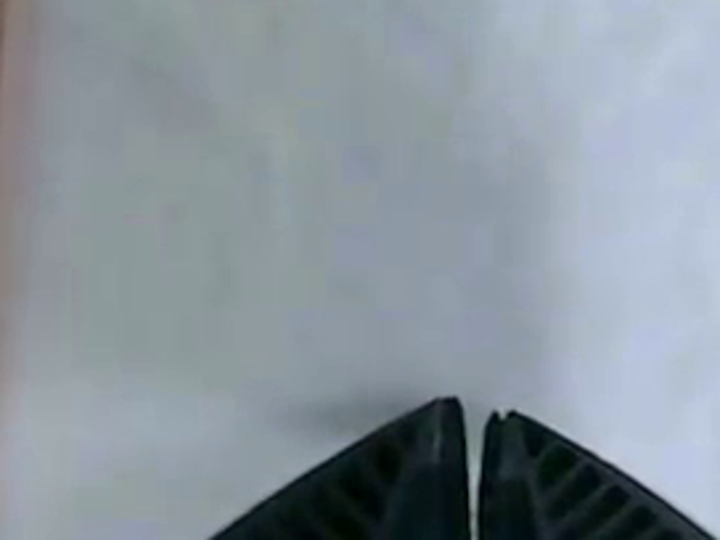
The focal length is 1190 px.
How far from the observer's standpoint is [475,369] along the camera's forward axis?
0.12 m

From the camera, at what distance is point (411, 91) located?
112 mm

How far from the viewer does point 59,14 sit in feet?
0.37

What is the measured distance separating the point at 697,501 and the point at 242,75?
6.4 cm

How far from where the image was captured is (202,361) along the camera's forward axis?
124 mm

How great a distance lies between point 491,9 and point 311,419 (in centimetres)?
4.5

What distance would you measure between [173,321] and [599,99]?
4.8 centimetres

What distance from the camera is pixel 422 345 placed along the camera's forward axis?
0.12 metres

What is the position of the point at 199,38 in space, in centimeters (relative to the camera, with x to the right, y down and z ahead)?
(-1.4, -2.1, 11.3)

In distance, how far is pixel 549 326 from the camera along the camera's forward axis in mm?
117

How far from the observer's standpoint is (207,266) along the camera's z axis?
0.12 m

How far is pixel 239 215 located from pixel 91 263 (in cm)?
1.5

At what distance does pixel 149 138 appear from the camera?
117 mm

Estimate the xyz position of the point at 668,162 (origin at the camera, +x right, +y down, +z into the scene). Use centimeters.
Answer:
(2.9, -1.0, 11.0)

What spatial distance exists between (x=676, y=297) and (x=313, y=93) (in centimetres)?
4.0

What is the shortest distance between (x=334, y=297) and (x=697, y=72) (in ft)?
0.14

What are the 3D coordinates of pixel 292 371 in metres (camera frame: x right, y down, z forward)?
(-0.007, 0.010, 0.123)

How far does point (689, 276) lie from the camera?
0.12m
